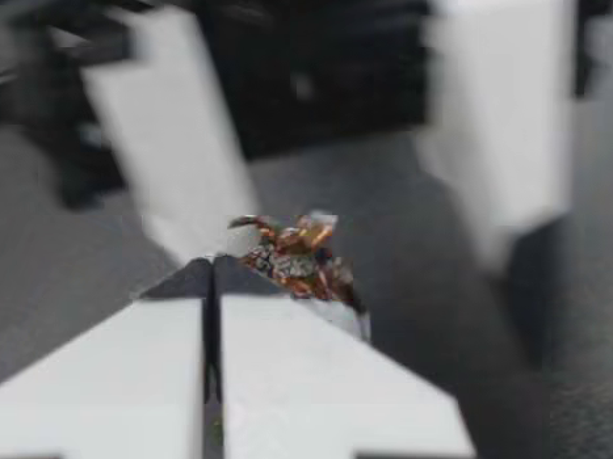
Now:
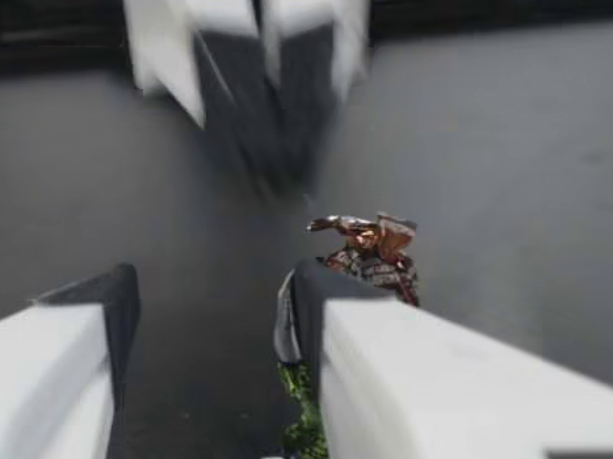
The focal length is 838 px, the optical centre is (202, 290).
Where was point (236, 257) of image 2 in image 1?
[349, 247]
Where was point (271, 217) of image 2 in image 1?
[377, 195]
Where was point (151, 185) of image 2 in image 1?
[247, 183]
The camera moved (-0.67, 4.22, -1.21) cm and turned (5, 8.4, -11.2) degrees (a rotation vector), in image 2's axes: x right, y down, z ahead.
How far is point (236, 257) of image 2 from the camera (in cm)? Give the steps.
In image 1: (349, 247)
Lens distortion: small
With the camera's turn undone = (349, 247) rotated by (-5, -8.4, 11.2) degrees = (224, 337)
Disparity in y = 337 - 257 = 80 px
Pixels from centre = 337 - 290 = 47 px
Depth = (focal length · move down - pixels from centre · move ahead) / disparity = (838 · 4.22 - 47 · (-1.21)) / 80 = (3536.36 - (-56.87)) / 80 = 3593.23 / 80 = 44.9 cm
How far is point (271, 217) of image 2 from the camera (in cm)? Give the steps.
In image 1: (377, 195)
Lens distortion: small
With the camera's turn undone = (377, 195) rotated by (-5, -8.4, 11.2) degrees = (260, 292)
Disparity in y = 292 - 217 = 75 px
Pixels from centre = 292 - 290 = 2 px
Depth = (focal length · move down - pixels from centre · move ahead) / disparity = (838 · 4.22 - 2 · (-1.21)) / 75 = (3536.36 - (-2.42)) / 75 = 3538.78 / 75 = 47.2 cm
